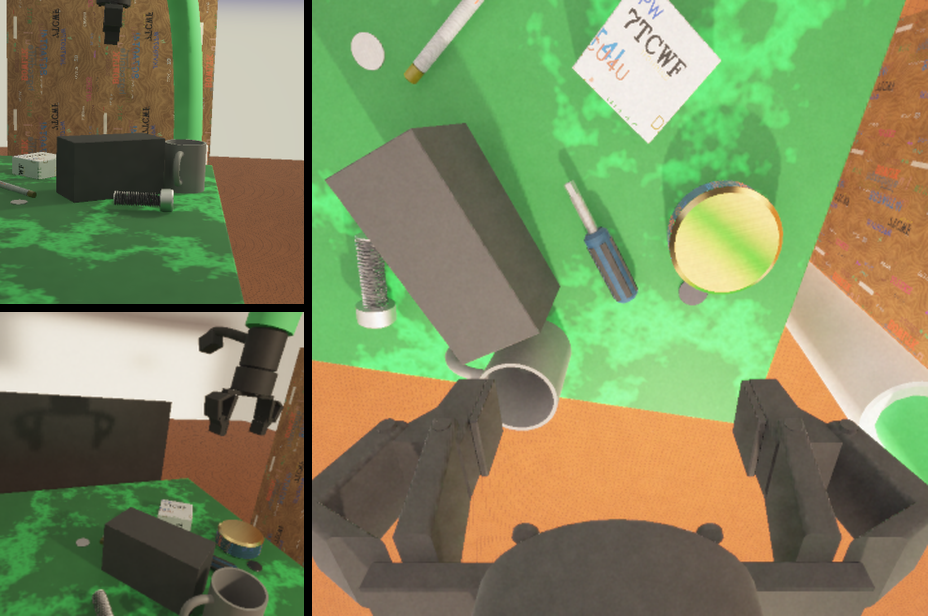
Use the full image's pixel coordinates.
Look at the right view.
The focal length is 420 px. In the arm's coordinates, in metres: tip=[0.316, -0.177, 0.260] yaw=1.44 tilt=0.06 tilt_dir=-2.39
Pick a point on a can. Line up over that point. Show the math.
Can: at (723, 237)
Spot straight below the gripper: (630, 227)
Offset right in the image ≈ 0.070 m
Offset up in the image ≈ 0.004 m
Image right, in the arm's axes = (cos(yaw), sin(yaw)) = (cos(1.44), sin(1.44)) = (0.130, 0.991)
Image up, in the arm's axes = (-sin(yaw), cos(yaw)) = (-0.991, 0.130)
Move = offset right · image right + offset up · image up = 0.070 · (0.130, 0.991) + 0.004 · (-0.991, 0.130) = (0.005, 0.070) m
New position = tip + move = (0.316, -0.177) + (0.005, 0.070) = (0.321, -0.107) m
Length of the move = √(0.005² + 0.070²) = 0.070 m
Already lined up (within 0.02 m)? 0.070 ≥ 0.02, so no
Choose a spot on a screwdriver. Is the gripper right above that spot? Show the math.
Screwdriver: at (603, 251)
Spot straight below the gripper: (630, 227)
Offset right in the image ≈ -0.021 m
Offset up in the image ≈ -0.013 m
Image right, in the arm's axes = (cos(yaw), sin(yaw)) = (cos(1.44), sin(1.44)) = (0.130, 0.991)
Image up, in the arm's axes = (-sin(yaw), cos(yaw)) = (-0.991, 0.130)
Move = offset right · image right + offset up · image up = -0.021 · (0.130, 0.991) + (-0.013) · (-0.991, 0.130) = (0.010, -0.023) m
New position = tip + move = (0.316, -0.177) + (0.010, -0.023) = (0.326, -0.200) m
Length of the move = √(0.010² + (-0.023)²) = 0.025 m
Lined up (within 0.02 m)? 0.025 ≥ 0.02, so no
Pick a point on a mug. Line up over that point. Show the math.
Mug: at (522, 386)
Spot straight below the gripper: (630, 227)
Offset right in the image ≈ -0.100 m
Offset up in the image ≈ -0.147 m
Image right, in the arm's axes = (cos(yaw), sin(yaw)) = (cos(1.44), sin(1.44)) = (0.130, 0.991)
Image up, in the arm's axes = (-sin(yaw), cos(yaw)) = (-0.991, 0.130)
Move = offset right · image right + offset up · image up = -0.100 · (0.130, 0.991) + (-0.147) · (-0.991, 0.130) = (0.133, -0.118) m
New position = tip + move = (0.316, -0.177) + (0.133, -0.118) = (0.449, -0.295) m
Length of the move = √(0.133² + (-0.118)²) = 0.178 m
Already lined up (within 0.02 m)? 0.178 ≥ 0.02, so no
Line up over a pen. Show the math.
Pen: at (443, 36)
Spot straight below the gripper: (630, 227)
Offset right in the image ≈ -0.130 m
Offset up in the image ≈ 0.133 m
Image right, in the arm's axes = (cos(yaw), sin(yaw)) = (cos(1.44), sin(1.44)) = (0.130, 0.991)
Image up, in the arm's axes = (-sin(yaw), cos(yaw)) = (-0.991, 0.130)
Move = offset right · image right + offset up · image up = -0.130 · (0.130, 0.991) + 0.133 · (-0.991, 0.130) = (-0.149, -0.112) m
New position = tip + move = (0.316, -0.177) + (-0.149, -0.112) = (0.167, -0.289) m
Length of the move = √((-0.149)² + (-0.112)²) = 0.186 m
Already lined up (within 0.02 m)? 0.186 ≥ 0.02, so no
